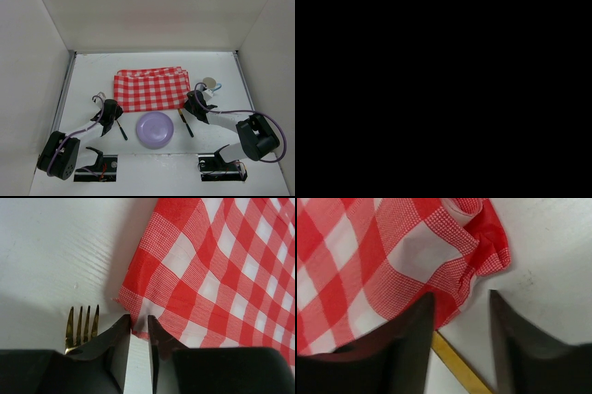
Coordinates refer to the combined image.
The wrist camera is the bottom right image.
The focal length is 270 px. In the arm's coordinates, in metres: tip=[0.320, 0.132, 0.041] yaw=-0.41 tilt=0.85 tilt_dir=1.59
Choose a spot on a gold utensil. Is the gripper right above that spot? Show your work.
Gold utensil: pixel (463, 373)
Spot straight below the gripper: (466, 294)
Offset right in the image ≈ -0.010 m
Offset up in the image ≈ -0.057 m
Image right, in the arm's axes = (cos(yaw), sin(yaw)) = (cos(-0.41), sin(-0.41)) = (0.917, -0.399)
Image up, in the arm's axes = (-sin(yaw), cos(yaw)) = (0.399, 0.917)
Move = offset right · image right + offset up · image up = -0.010 · (0.917, -0.399) + (-0.057) · (0.399, 0.917) = (-0.032, -0.048) m
Target = tip + move = (0.320, 0.132) + (-0.032, -0.048) = (0.288, 0.084) m
Length of the move = √((-0.032)² + (-0.048)²) = 0.058 m
Lined up (within 0.02 m)? 0.058 ≥ 0.02, so no
